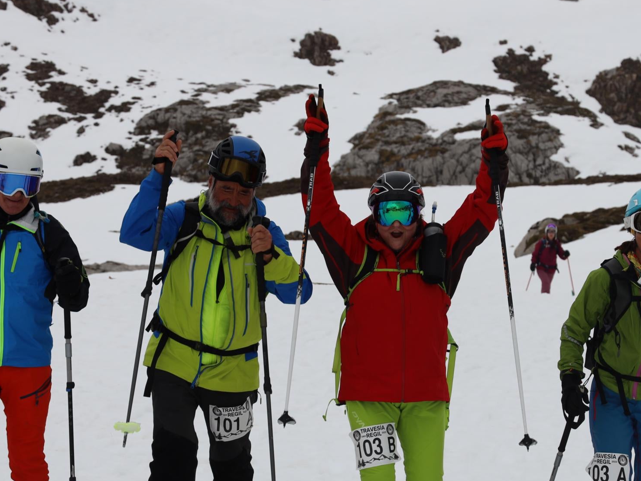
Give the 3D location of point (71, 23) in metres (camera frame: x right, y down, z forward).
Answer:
(-15.74, -13.72, 61.93)

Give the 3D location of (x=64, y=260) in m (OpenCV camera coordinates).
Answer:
(-1.35, 0.11, 5.10)

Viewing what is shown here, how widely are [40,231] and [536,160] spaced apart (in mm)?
40776

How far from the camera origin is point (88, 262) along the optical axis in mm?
25426

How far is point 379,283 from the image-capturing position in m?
5.18

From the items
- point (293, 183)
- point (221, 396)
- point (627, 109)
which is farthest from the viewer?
point (627, 109)

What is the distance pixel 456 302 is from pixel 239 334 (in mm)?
13107

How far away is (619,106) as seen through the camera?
5426 cm

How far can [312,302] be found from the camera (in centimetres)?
1757

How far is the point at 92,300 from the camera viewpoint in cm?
1723

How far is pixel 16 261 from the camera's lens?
506 cm

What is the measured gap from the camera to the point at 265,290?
5.31 m

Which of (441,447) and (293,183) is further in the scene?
(293,183)

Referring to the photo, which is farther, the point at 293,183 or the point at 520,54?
the point at 520,54

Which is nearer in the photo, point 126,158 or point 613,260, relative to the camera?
point 613,260

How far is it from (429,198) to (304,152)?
29.4m

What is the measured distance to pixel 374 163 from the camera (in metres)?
45.2

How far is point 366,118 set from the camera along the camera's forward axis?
49.6 metres

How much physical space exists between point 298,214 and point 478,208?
27.3 metres

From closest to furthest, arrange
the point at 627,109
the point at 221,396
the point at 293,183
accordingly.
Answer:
the point at 221,396
the point at 293,183
the point at 627,109

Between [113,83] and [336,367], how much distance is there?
52219mm

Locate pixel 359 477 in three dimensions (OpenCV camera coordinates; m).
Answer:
(0.37, 2.27, 8.92)

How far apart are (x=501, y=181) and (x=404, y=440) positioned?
1603 mm
